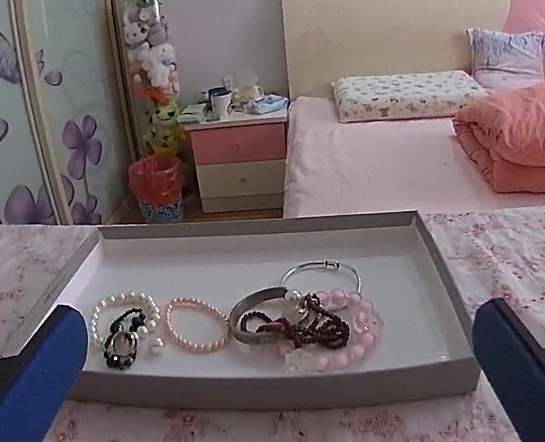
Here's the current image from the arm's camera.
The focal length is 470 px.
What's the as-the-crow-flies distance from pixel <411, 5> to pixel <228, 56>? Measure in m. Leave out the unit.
0.955
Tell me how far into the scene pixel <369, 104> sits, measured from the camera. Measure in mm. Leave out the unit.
1801
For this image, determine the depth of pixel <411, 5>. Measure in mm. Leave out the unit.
2010
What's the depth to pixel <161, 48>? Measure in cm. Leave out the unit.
205.9
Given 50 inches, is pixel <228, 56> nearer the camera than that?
no
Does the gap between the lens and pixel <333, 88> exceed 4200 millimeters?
no
